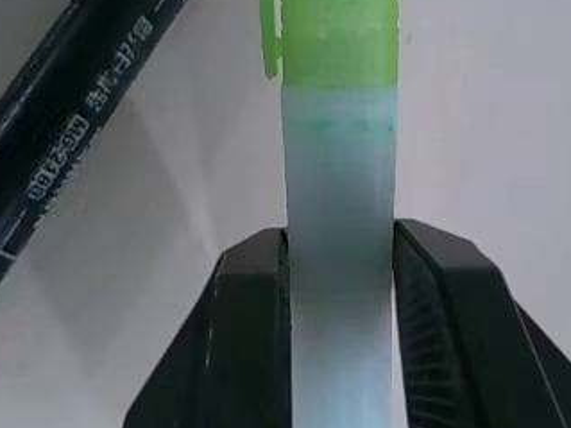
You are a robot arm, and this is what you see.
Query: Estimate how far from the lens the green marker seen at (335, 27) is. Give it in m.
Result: 0.087 m.
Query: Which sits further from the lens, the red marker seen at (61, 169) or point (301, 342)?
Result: The red marker seen at (61, 169).
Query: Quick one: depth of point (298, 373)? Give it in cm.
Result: 10.1 cm.
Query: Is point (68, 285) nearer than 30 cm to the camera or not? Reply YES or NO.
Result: YES.
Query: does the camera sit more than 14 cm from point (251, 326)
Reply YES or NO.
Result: NO.
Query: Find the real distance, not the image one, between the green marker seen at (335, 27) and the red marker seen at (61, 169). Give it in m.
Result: 0.067 m.
